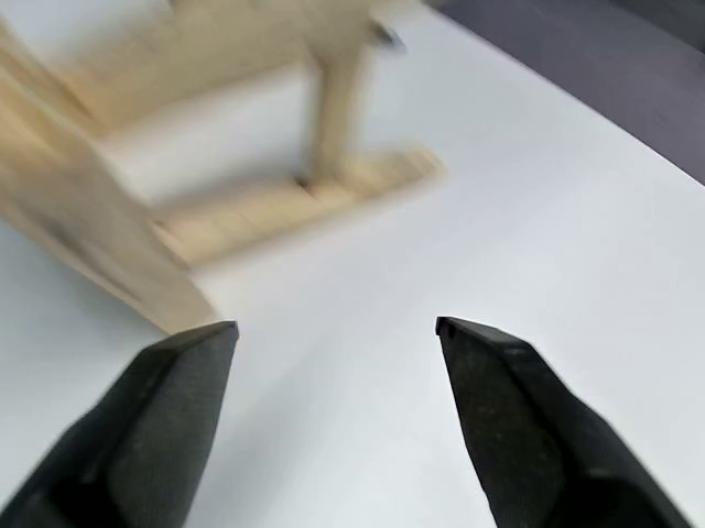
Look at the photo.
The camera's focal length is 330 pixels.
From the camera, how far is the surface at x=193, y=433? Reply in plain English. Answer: About 0.075 meters from the camera.
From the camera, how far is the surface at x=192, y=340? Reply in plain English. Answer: About 0.078 meters from the camera.
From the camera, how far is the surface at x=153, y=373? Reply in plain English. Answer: About 0.065 meters from the camera.
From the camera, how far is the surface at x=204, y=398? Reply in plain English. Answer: About 0.080 meters from the camera.
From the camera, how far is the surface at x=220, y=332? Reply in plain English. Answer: About 0.091 meters from the camera.
